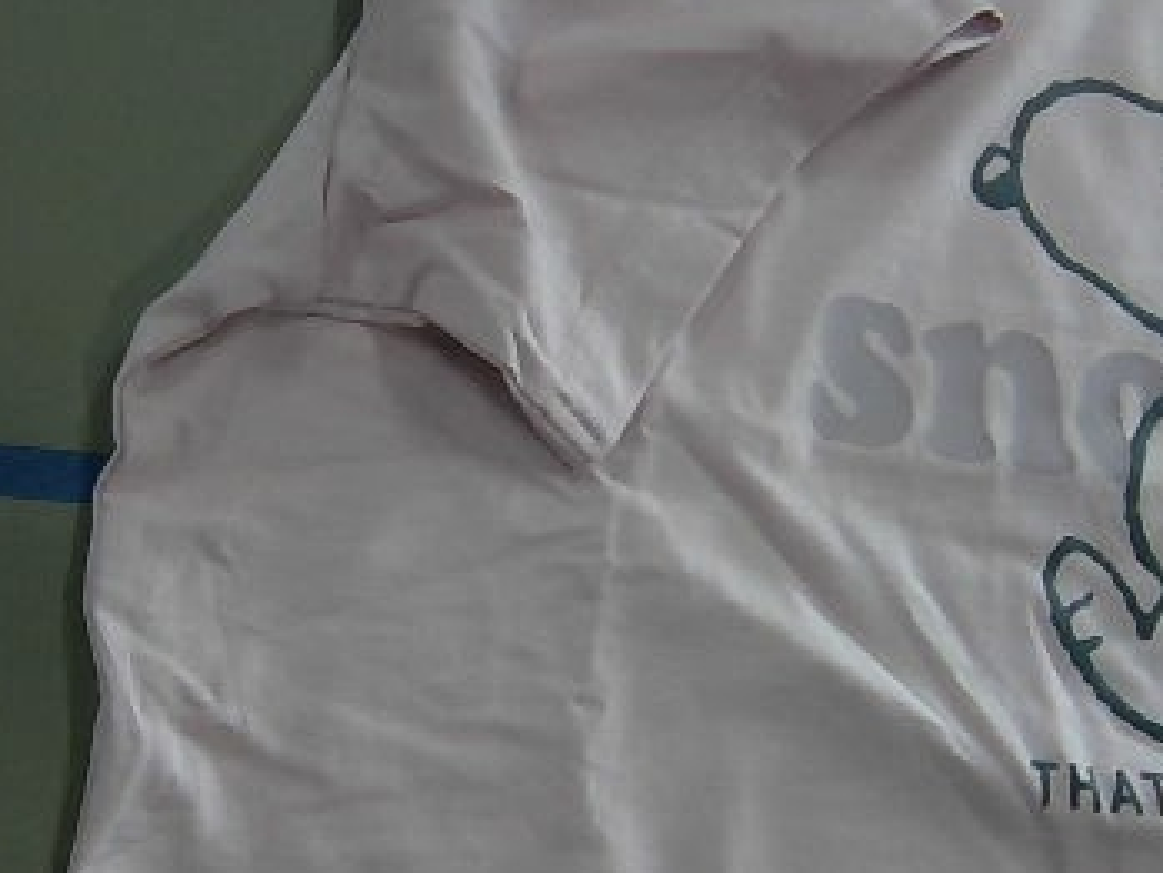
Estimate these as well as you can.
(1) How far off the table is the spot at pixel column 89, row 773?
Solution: ~0.0 cm.
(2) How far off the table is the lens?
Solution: ~29.7 cm.
